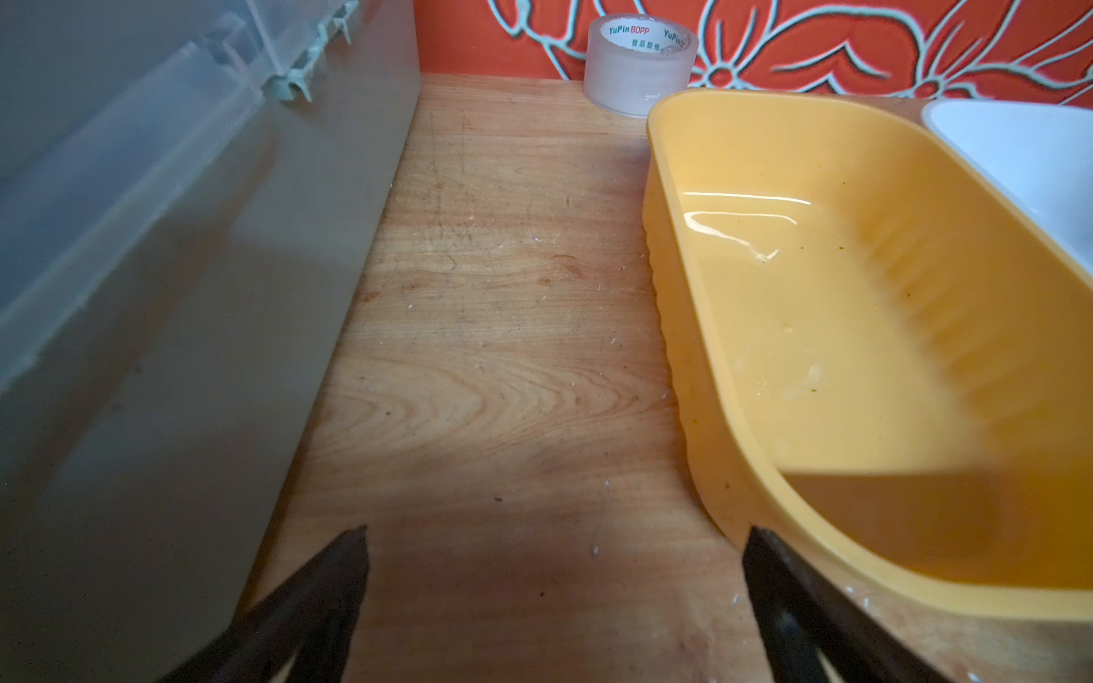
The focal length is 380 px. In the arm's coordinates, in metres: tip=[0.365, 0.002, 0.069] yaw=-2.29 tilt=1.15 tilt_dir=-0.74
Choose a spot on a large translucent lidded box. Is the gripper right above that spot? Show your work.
Large translucent lidded box: pixel (149, 297)
Where the gripper would land: (545, 582)
Offset right in the picture ≈ -0.091 m
Offset up in the picture ≈ 0.037 m
Picture right, in the arm's axes = (cos(yaw), sin(yaw)) = (cos(-2.29), sin(-2.29)) = (-0.659, -0.752)
Picture up, in the arm's axes = (-sin(yaw), cos(yaw)) = (0.752, -0.659)
Move = offset right × picture right + offset up × picture up = -0.091 × (-0.659, -0.752) + 0.037 × (0.752, -0.659) = (0.088, 0.044) m
New position = tip + move = (0.365, 0.002) + (0.088, 0.044) = (0.453, 0.046) m
Length of the move = √(0.088² + 0.044²) = 0.098 m
Lined up (within 0.02 m)? 0.098 ≥ 0.02, so no
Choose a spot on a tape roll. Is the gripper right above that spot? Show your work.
Tape roll: pixel (639, 64)
Where the gripper would land: (545, 582)
Offset right in the picture ≈ 0.072 m
Offset up in the picture ≈ 0.337 m
Picture right, in the arm's axes = (cos(yaw), sin(yaw)) = (cos(-2.29), sin(-2.29)) = (-0.659, -0.752)
Picture up, in the arm's axes = (-sin(yaw), cos(yaw)) = (0.752, -0.659)
Move = offset right × picture right + offset up × picture up = 0.072 × (-0.659, -0.752) + 0.337 × (0.752, -0.659) = (0.206, -0.276) m
New position = tip + move = (0.365, 0.002) + (0.206, -0.276) = (0.571, -0.274) m
Length of the move = √(0.206² + (-0.276)²) = 0.344 m
Lined up (within 0.02 m)? 0.344 ≥ 0.02, so no
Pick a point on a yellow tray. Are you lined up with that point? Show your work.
Yellow tray: pixel (829, 308)
Where the gripper would land: (545, 582)
Offset right in the picture ≈ 0.160 m
Offset up in the picture ≈ 0.124 m
Picture right, in the arm's axes = (cos(yaw), sin(yaw)) = (cos(-2.29), sin(-2.29)) = (-0.659, -0.752)
Picture up, in the arm's axes = (-sin(yaw), cos(yaw)) = (0.752, -0.659)
Move = offset right × picture right + offset up × picture up = 0.160 × (-0.659, -0.752) + 0.124 × (0.752, -0.659) = (-0.012, -0.202) m
New position = tip + move = (0.365, 0.002) + (-0.012, -0.202) = (0.353, -0.200) m
Length of the move = √((-0.012)² + (-0.202)²) = 0.202 m
Lined up (within 0.02 m)? 0.202 ≥ 0.02, so no
